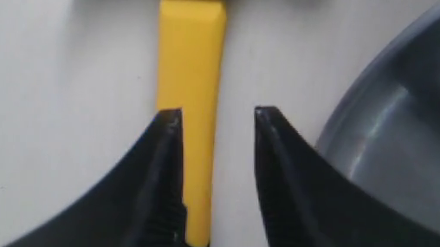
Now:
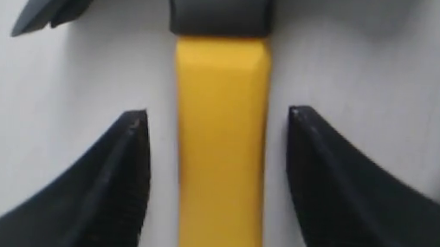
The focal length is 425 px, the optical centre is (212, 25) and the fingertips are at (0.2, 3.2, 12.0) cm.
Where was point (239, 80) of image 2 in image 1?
[203, 29]
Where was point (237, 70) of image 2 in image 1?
[203, 22]
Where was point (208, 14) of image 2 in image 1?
out of view
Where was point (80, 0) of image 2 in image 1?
out of view
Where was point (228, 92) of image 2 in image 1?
[194, 35]
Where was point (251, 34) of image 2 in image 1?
out of view
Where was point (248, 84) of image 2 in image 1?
[209, 32]
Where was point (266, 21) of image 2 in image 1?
out of view
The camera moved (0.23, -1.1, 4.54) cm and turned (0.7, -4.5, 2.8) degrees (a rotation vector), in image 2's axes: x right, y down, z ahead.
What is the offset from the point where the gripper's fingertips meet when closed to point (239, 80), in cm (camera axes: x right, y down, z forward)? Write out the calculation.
In image 1: (203, 29)
Lens distortion: small
Without the rotation = (203, 29) rotated by (-0.7, 4.5, -2.8) degrees = (237, 34)
Disparity in y = 34 − 80 = -46 px
Pixels from centre = 34 − 25 = 9 px
Depth = (focal length × move down − pixels from centre × move ahead) ÷ disparity = (425 × (-1.1) − 9 × 4.54) ÷ (-46) = (-467.5 − 40.86) ÷ (-46) = -508.36 ÷ (-46) = 11.1 cm
Right of the camera = (x − centre x) × depth ÷ focal length = (239 − 212) × 11.1 ÷ 425 = 0.7 cm
Down from the camera = (y − centre y) × depth ÷ focal length = (80 − 25) × 11.1 ÷ 425 = 1.4 cm
From the fingertips = (right, down, depth) − fingertips = (0.7, 1.4, 11.1) − (0.2, 3.2, 12.0) = (0.5, -1.8, -0.9) cm
If I closed now, would that point be between the fingertips? no
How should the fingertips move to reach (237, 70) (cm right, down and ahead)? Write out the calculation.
In image 1: (203, 22)
Lens distortion: small
Without the rotation = (203, 22) rotated by (-0.7, 4.5, -2.8) degrees = (236, 27)
Disparity in y = 27 − 70 = -43 px
Pixels from centre = 27 − 25 = 2 px
Depth = (focal length × move down − pixels from centre × move ahead) ÷ disparity = (425 × (-1.1) − 2 × 4.54) ÷ (-43) = (-467.5 − 9.08) ÷ (-43) = -476.58 ÷ (-43) = 11.1 cm
Right of the camera = (x − centre x) × depth ÷ focal length = (237 − 212) × 11.1 ÷ 425 = 0.7 cm
Down from the camera = (y − centre y) × depth ÷ focal length = (70 − 25) × 11.1 ÷ 425 = 1.2 cm
From the fingertips = (right, down, depth) − fingertips = (0.7, 1.2, 11.1) − (0.2, 3.2, 12.0) = (0.5, -2.0, -0.9) cm
If I closed now, would that point be between the fingertips? no
